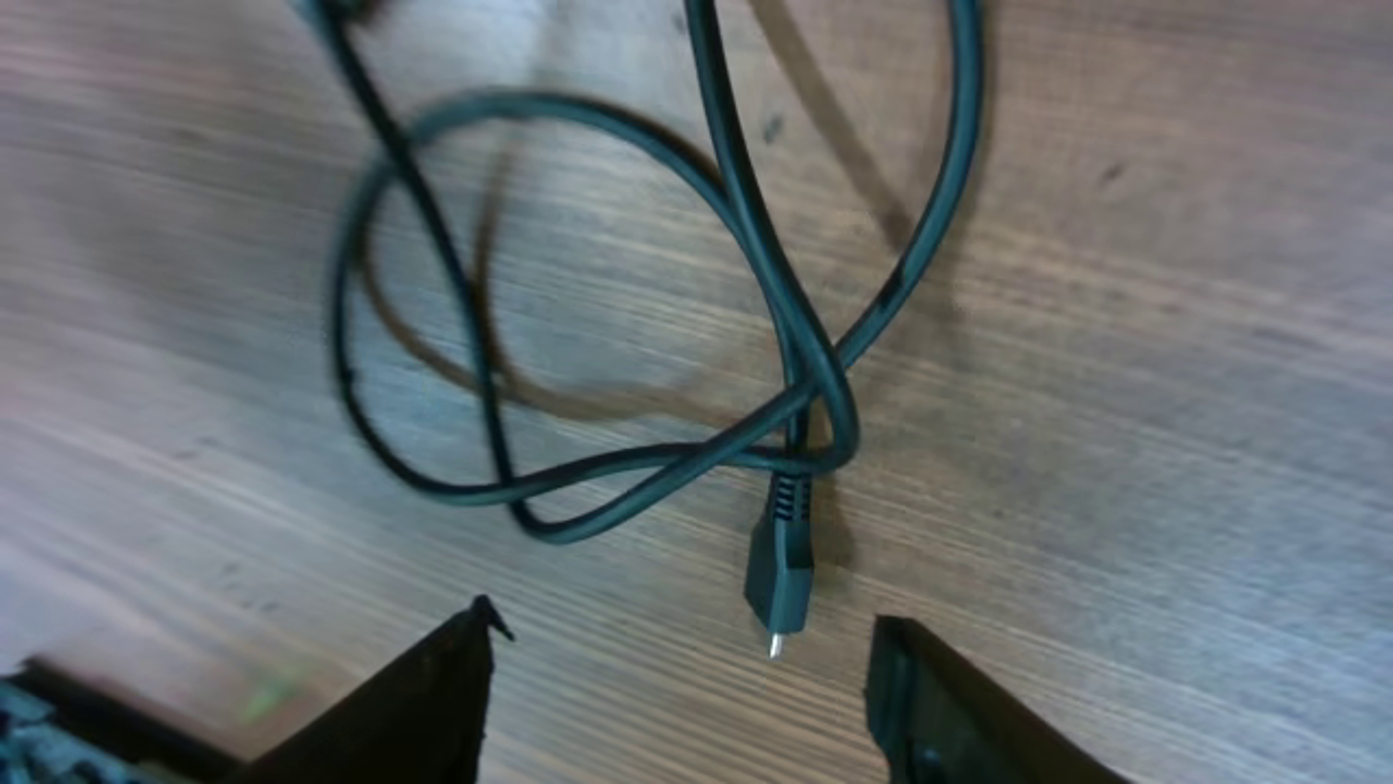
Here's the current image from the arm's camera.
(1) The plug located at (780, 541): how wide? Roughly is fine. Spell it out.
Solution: Seventeen millimetres
